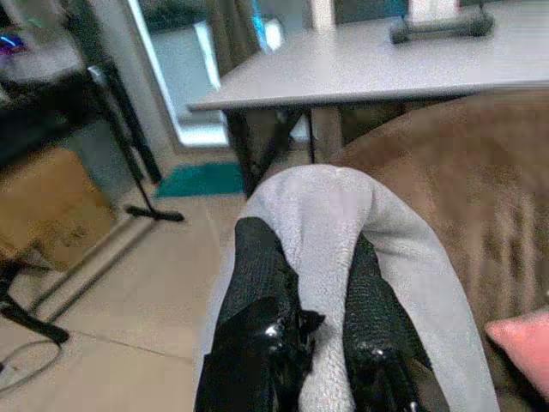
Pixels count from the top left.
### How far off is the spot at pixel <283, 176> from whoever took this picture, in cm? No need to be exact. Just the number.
9

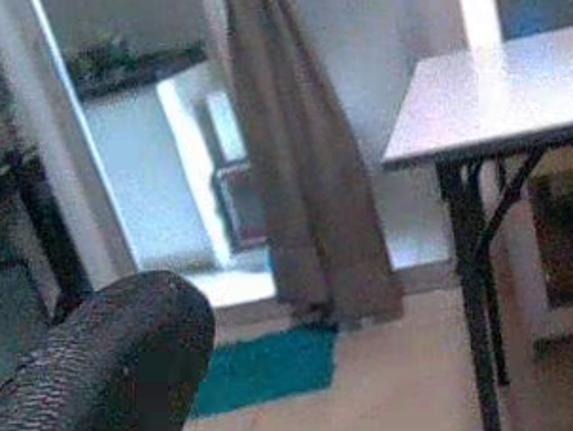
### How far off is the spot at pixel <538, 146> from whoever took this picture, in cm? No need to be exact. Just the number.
83

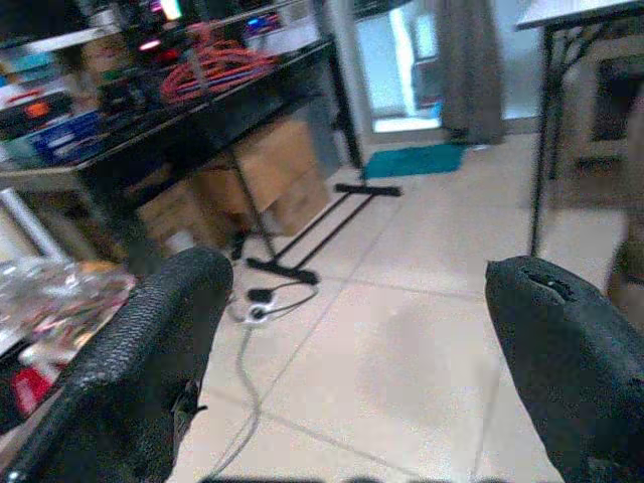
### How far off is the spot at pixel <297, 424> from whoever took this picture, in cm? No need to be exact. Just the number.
105

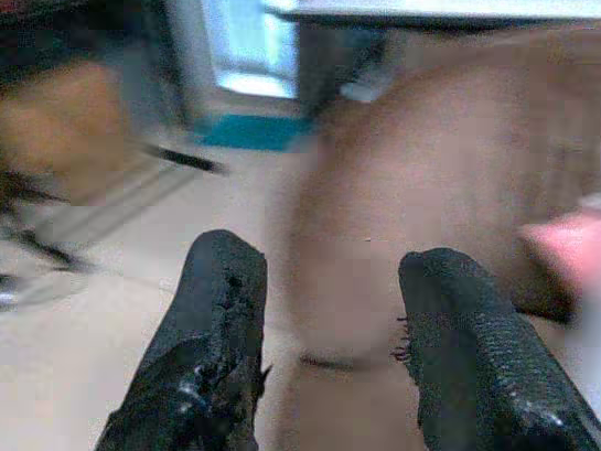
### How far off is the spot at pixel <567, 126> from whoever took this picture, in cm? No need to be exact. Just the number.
54

